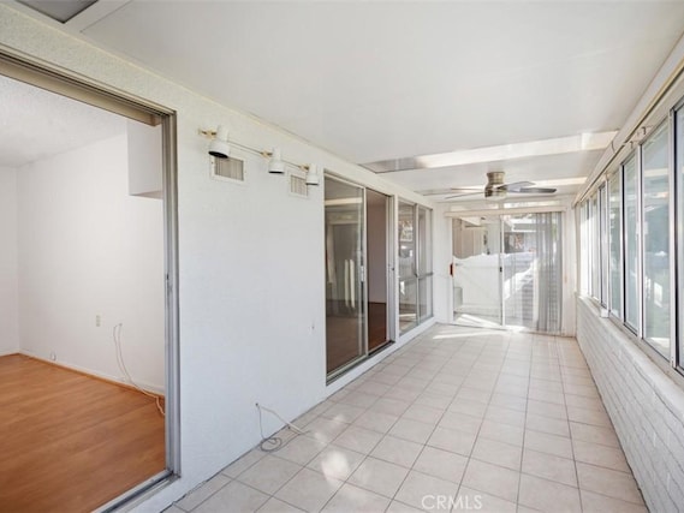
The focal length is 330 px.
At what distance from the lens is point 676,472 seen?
1.36m

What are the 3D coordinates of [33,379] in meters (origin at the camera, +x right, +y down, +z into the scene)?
(-3.37, 1.34, 3.76)

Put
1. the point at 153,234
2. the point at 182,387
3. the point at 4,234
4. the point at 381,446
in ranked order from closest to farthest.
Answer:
1. the point at 182,387
2. the point at 381,446
3. the point at 153,234
4. the point at 4,234

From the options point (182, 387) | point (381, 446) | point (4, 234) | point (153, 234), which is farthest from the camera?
point (4, 234)

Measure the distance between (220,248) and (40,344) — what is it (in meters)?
3.91

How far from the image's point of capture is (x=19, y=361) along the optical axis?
14.3 feet

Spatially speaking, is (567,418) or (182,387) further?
(567,418)

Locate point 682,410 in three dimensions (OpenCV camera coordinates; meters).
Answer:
(1.44, 0.65, 1.33)

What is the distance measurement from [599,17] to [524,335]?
201 inches

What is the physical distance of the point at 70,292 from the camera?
4.03 m

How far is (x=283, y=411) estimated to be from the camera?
8.90 ft

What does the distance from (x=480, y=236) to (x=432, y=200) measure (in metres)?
1.11

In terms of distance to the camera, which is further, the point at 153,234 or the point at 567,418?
the point at 153,234

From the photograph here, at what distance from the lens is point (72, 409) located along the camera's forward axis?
10.1 feet

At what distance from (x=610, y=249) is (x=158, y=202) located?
4567mm

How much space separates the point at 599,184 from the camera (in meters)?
3.41

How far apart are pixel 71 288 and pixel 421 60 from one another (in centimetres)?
450

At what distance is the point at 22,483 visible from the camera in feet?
6.89

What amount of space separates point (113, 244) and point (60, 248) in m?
1.07

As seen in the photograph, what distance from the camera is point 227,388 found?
225cm

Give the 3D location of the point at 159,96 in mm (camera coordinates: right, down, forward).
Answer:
(-1026, -903, 1907)

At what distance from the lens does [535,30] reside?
1.41m

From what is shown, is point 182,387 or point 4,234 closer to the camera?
point 182,387
